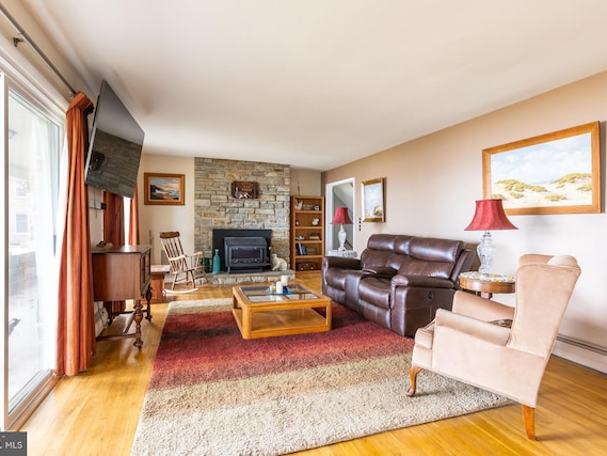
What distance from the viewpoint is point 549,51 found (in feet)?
7.51

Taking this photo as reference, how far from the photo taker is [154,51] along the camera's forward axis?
89.2 inches

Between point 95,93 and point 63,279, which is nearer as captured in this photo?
point 63,279

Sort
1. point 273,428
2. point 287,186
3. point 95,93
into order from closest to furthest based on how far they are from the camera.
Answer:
point 273,428
point 95,93
point 287,186

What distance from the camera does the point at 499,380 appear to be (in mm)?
1783

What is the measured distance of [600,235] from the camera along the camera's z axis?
263cm

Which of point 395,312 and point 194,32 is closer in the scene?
point 194,32

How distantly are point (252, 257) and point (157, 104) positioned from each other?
348cm

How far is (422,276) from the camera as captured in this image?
3.33 metres

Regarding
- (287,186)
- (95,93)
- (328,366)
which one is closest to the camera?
(328,366)

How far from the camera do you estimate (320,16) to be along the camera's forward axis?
188cm

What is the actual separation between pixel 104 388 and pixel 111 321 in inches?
57.5

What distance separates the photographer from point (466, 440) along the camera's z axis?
1.70 metres

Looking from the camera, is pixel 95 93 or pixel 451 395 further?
pixel 95 93

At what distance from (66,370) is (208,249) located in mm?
3954

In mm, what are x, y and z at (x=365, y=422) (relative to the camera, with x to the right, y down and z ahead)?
(345, 1089, 1795)

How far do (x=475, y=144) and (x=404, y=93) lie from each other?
1.29 meters

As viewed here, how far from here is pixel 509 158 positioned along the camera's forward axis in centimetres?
332

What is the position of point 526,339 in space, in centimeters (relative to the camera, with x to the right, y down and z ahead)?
(117, 58, 171)

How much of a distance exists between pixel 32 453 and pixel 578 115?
4367 millimetres

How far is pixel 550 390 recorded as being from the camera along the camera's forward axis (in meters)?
2.24

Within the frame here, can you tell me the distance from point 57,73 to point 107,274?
1.51 metres

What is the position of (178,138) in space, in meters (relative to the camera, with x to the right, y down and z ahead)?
(-1.86, -1.33, 4.67)
